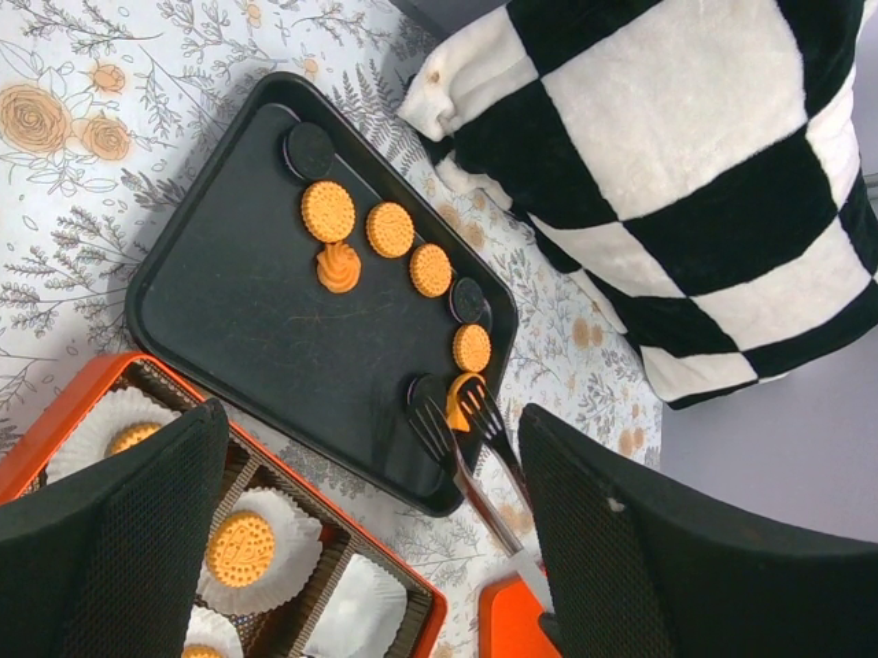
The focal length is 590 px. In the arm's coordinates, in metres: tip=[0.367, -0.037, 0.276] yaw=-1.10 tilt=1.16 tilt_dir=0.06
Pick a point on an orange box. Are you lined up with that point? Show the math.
Orange box: pixel (131, 369)
Spot straight below the gripper: (99, 408)
Gap right in the image ~ 0.024 m
Gap up in the image ~ 0.023 m
Image right, in the arm's axes = (cos(yaw), sin(yaw)) = (cos(-1.10), sin(-1.10)) = (0.454, -0.891)
Image up, in the arm's axes = (-sin(yaw), cos(yaw)) = (0.891, 0.454)
Move = gap right * image right + gap up * image up = 0.024 * (0.454, -0.891) + 0.023 * (0.891, 0.454) = (0.031, -0.011) m
New position = tip + move = (0.367, -0.037) + (0.031, -0.011) = (0.398, -0.048) m
Length of the move = sqrt(0.031**2 + (-0.011)**2) = 0.033 m
Lined up (within 0.02 m)? 0.033 >= 0.02, so no
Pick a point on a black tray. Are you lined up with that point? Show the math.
Black tray: pixel (313, 355)
Spot straight below the gripper: (99, 408)
Gap right in the image ~ 0.170 m
Gap up in the image ~ 0.041 m
Image right, in the arm's axes = (cos(yaw), sin(yaw)) = (cos(-1.10), sin(-1.10)) = (0.454, -0.891)
Image up, in the arm's axes = (-sin(yaw), cos(yaw)) = (0.891, 0.454)
Move = gap right * image right + gap up * image up = 0.170 * (0.454, -0.891) + 0.041 * (0.891, 0.454) = (0.114, -0.133) m
New position = tip + move = (0.367, -0.037) + (0.114, -0.133) = (0.481, -0.170) m
Length of the move = sqrt(0.114**2 + (-0.133)**2) = 0.175 m
Lined up (within 0.02 m)? 0.175 >= 0.02, so no
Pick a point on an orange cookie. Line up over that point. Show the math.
Orange cookie: pixel (325, 206)
Spot straight below the gripper: (99, 408)
Gap right in the image ~ 0.168 m
Gap up in the image ~ 0.158 m
Image right, in the arm's axes = (cos(yaw), sin(yaw)) = (cos(-1.10), sin(-1.10)) = (0.454, -0.891)
Image up, in the arm's axes = (-sin(yaw), cos(yaw)) = (0.891, 0.454)
Move = gap right * image right + gap up * image up = 0.168 * (0.454, -0.891) + 0.158 * (0.891, 0.454) = (0.217, -0.078) m
New position = tip + move = (0.367, -0.037) + (0.217, -0.078) = (0.584, -0.115) m
Length of the move = sqrt(0.217**2 + (-0.078)**2) = 0.231 m
Lined up before moving (within 0.02 m)? 0.231 >= 0.02, so no
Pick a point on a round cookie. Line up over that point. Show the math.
Round cookie: pixel (390, 222)
Spot straight below the gripper: (99, 408)
Gap right in the image ~ 0.237 m
Gap up in the image ~ 0.159 m
Image right, in the arm's axes = (cos(yaw), sin(yaw)) = (cos(-1.10), sin(-1.10)) = (0.454, -0.891)
Image up, in the arm's axes = (-sin(yaw), cos(yaw)) = (0.891, 0.454)
Move = gap right * image right + gap up * image up = 0.237 * (0.454, -0.891) + 0.159 * (0.891, 0.454) = (0.249, -0.139) m
New position = tip + move = (0.367, -0.037) + (0.249, -0.139) = (0.616, -0.176) m
Length of the move = sqrt(0.249**2 + (-0.139)**2) = 0.285 m
Lined up before moving (within 0.02 m)? 0.285 >= 0.02, so no
